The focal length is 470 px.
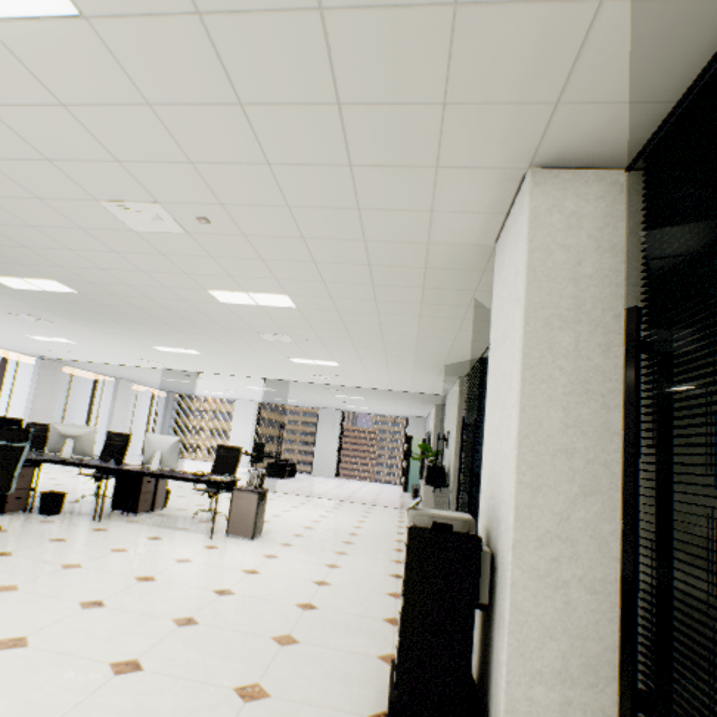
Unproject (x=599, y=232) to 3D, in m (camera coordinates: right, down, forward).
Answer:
(1.27, -0.67, 2.59)

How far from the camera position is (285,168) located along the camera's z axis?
2897 mm

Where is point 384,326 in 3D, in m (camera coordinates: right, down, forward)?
(0.33, -0.42, 6.31)

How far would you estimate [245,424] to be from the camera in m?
21.4

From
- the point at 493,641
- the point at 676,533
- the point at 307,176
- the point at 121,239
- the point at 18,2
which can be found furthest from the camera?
the point at 121,239

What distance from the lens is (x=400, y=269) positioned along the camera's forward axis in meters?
4.30

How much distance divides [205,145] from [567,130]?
1.94m

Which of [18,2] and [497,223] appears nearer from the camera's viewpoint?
[18,2]

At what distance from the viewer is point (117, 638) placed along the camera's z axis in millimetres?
2926

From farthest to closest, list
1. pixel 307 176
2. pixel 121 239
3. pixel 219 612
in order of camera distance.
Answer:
1. pixel 121 239
2. pixel 219 612
3. pixel 307 176

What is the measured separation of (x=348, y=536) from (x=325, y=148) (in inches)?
244

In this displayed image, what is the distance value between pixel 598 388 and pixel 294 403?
18538mm

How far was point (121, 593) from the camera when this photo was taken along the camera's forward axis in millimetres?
3701

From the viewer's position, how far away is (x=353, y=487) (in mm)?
16759

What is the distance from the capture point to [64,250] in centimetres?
463

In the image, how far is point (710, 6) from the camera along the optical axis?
1721mm

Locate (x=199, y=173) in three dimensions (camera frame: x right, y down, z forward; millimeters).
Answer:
(-1030, -1194, 3029)

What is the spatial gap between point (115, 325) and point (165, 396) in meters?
14.5

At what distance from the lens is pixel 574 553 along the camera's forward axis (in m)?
2.29

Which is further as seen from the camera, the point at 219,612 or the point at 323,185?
the point at 219,612

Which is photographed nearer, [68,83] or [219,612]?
[68,83]

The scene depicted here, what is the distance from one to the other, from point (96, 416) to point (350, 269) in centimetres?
1662

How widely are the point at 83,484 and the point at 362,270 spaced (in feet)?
27.6
